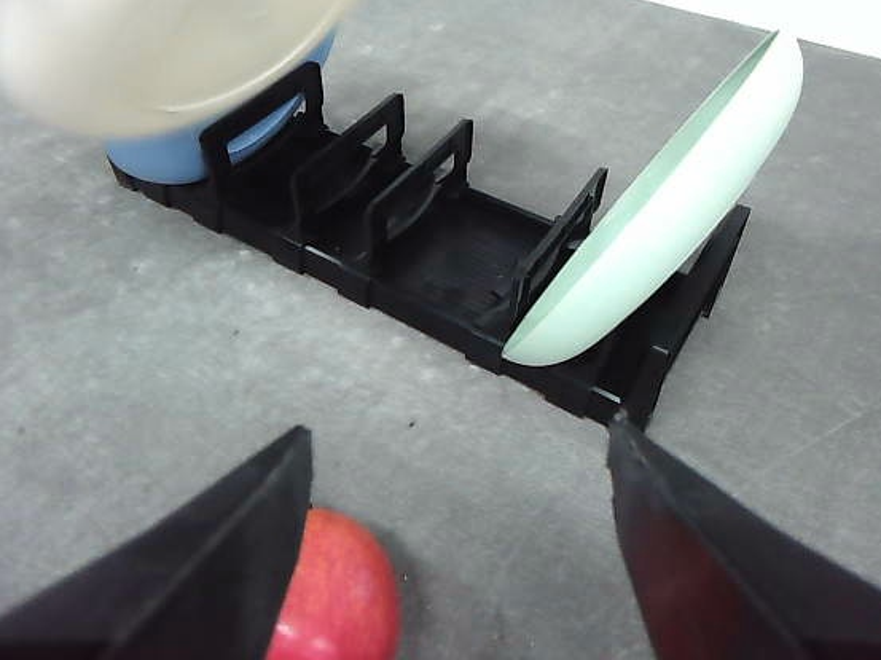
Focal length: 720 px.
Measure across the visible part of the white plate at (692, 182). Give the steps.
Real span ≈ 16.3 cm
Opposite edges: (537, 364), (801, 56)
Span in the image = √((801 - 537)² + (364 - 56)²) = 406 px
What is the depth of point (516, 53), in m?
0.649
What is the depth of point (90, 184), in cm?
51.4
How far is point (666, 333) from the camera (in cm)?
32.6
